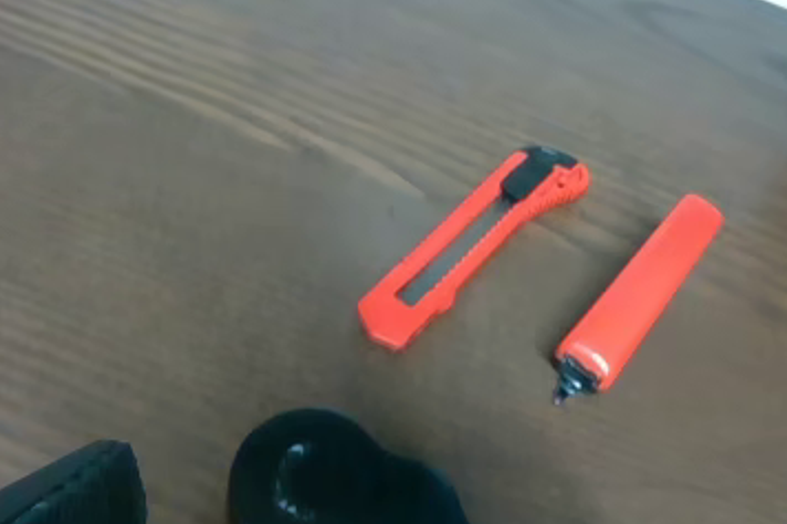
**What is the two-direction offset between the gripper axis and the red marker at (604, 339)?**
4.8 centimeters right / 7.5 centimeters down

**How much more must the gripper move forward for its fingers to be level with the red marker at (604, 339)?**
14.2 centimeters

